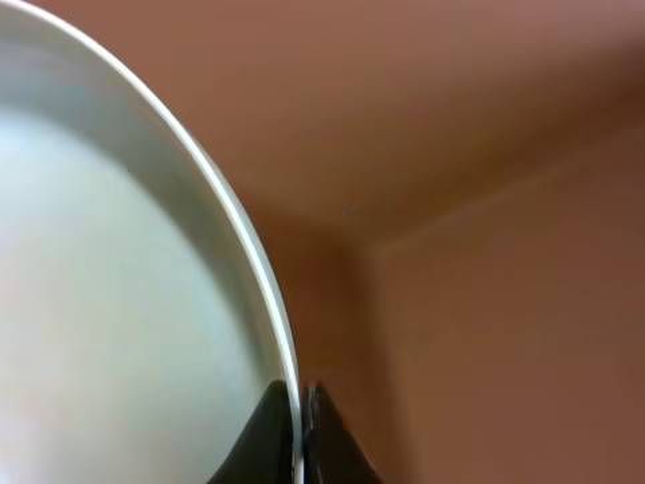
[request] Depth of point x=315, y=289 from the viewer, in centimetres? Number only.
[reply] 76.2
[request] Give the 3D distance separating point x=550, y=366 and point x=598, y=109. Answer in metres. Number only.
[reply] 0.381
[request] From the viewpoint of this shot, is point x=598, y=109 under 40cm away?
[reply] no
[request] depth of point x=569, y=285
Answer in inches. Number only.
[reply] 27.3
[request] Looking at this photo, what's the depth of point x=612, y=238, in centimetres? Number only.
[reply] 67.6
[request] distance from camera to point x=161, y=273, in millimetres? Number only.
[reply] 118
